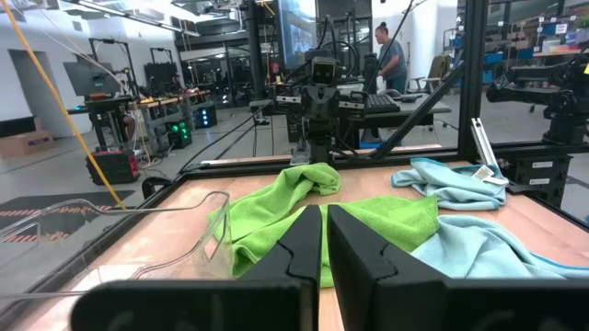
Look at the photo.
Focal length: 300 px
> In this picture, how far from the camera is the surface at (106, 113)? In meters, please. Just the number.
3.684
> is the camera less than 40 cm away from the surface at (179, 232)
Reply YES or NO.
NO
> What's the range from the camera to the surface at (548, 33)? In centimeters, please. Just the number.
387.9
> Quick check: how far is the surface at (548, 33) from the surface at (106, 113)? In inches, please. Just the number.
227.8
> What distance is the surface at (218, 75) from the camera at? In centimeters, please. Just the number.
486.7
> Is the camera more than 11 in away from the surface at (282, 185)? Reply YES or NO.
YES
